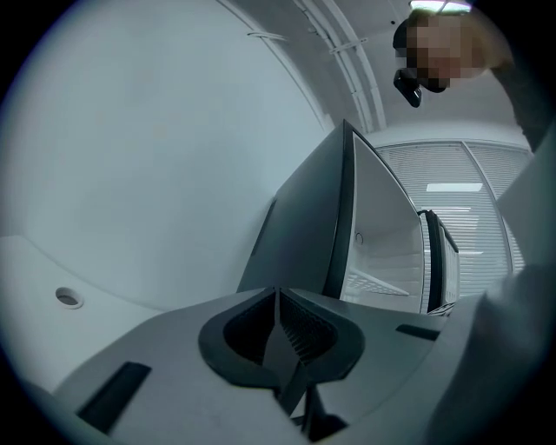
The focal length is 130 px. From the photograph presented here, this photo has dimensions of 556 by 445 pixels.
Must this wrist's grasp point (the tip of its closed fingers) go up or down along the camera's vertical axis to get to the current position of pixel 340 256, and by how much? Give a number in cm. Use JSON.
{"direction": "up", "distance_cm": 2.3}

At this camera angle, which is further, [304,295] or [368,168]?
[368,168]

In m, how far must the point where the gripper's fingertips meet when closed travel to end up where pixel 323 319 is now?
0.053

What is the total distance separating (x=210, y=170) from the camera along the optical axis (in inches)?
13.07

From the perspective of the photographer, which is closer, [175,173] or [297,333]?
[297,333]

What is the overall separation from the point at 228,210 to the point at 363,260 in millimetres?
499

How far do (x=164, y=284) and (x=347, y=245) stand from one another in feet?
1.194

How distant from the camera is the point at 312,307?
0.241 ft

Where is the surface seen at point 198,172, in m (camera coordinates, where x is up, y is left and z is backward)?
(0.136, 0.209, -0.306)

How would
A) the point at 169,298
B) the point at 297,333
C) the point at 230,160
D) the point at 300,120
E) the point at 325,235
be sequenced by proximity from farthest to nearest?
the point at 300,120, the point at 230,160, the point at 169,298, the point at 325,235, the point at 297,333

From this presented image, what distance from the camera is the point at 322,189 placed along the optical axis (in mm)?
169

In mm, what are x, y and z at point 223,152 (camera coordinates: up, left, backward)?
(220, 165, -361)

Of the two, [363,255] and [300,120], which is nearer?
[363,255]

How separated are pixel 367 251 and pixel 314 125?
0.945 m

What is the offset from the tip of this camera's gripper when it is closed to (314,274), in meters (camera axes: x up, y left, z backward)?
(0.002, -0.029, -0.014)

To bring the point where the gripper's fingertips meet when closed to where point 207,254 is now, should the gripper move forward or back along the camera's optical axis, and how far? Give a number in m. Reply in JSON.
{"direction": "forward", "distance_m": 0.208}

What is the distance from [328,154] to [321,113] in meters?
1.349

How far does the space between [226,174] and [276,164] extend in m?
0.239

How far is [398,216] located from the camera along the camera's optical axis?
1.073 feet

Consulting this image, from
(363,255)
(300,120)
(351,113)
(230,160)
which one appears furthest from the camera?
(351,113)

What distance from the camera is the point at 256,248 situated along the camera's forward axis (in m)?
0.372

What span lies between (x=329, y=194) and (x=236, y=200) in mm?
309

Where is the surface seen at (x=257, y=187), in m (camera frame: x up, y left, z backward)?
(0.128, 0.069, -0.452)

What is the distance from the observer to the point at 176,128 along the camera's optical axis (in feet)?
0.812

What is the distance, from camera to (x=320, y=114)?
1.000 meters

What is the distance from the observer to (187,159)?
0.281m

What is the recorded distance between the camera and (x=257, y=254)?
330mm
